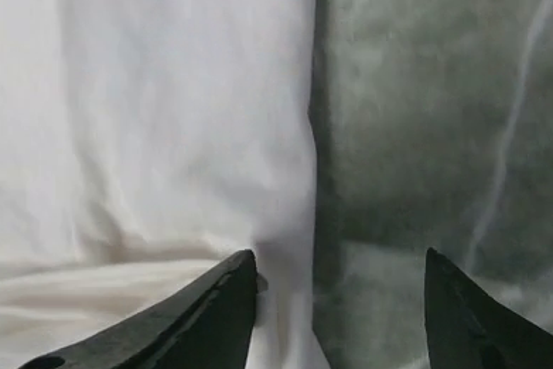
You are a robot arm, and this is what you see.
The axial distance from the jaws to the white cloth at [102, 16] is 4cm.
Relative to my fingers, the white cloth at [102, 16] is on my left.
